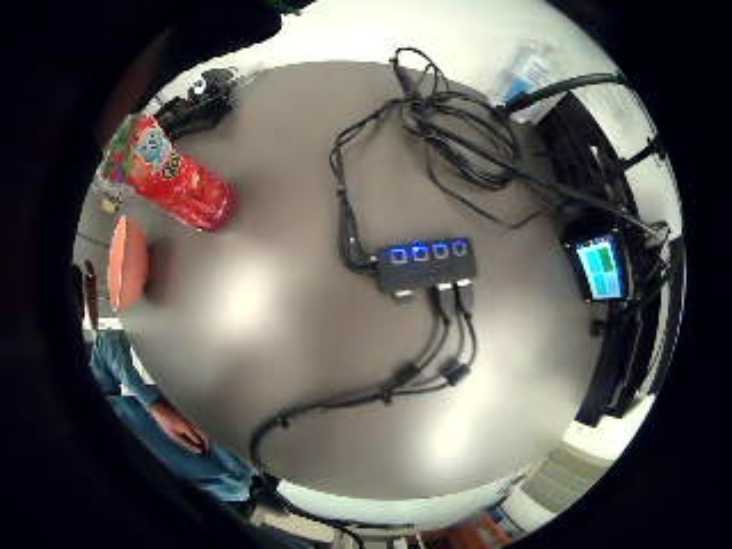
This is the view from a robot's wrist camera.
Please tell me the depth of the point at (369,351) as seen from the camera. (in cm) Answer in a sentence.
The point at (369,351) lies at roughly 14.8cm from the camera.
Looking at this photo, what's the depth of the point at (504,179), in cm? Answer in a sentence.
The point at (504,179) appears at a camera distance of 16.4cm.
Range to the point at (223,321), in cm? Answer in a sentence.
Seen from the camera, the point at (223,321) lies at a depth of 14.6cm.
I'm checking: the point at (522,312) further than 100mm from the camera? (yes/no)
yes
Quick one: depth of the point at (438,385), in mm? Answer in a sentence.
In camera coordinates, the point at (438,385) has a depth of 140mm.
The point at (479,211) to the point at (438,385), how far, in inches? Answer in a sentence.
The point at (479,211) and the point at (438,385) are 7.2in apart.
